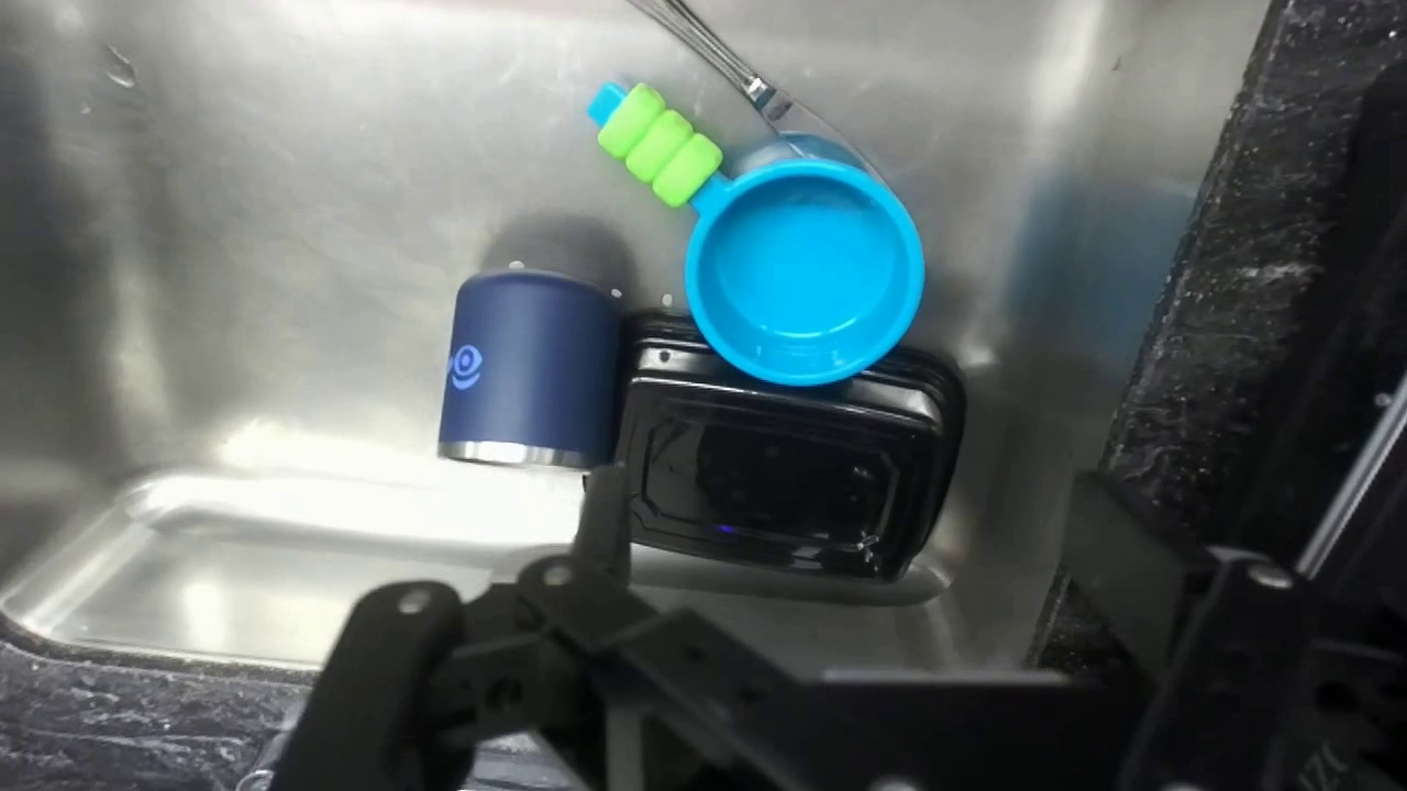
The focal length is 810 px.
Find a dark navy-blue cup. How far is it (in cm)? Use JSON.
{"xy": [533, 367], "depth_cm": 39.3}
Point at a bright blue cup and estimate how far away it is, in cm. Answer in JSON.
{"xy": [806, 274], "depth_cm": 44.7}
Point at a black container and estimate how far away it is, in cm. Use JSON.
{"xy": [770, 474], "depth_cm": 44.6}
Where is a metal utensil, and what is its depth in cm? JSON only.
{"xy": [704, 44], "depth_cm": 39.1}
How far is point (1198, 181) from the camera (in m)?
0.296
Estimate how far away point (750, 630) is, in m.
0.487
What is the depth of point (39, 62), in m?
0.405
